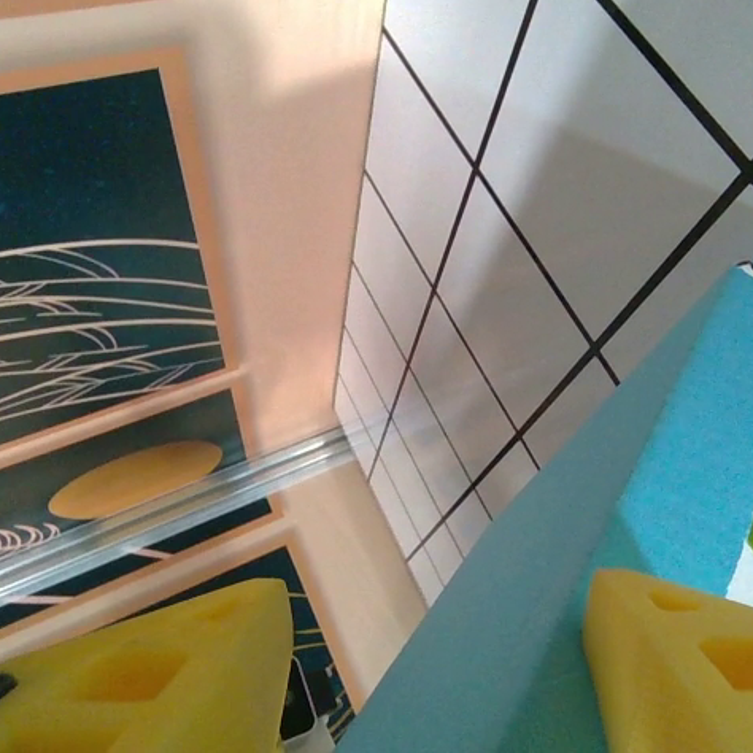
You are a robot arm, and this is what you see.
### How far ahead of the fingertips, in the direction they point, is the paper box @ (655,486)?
Approx. 2.5 cm.

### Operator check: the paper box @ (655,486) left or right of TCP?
Right, judging by the image.

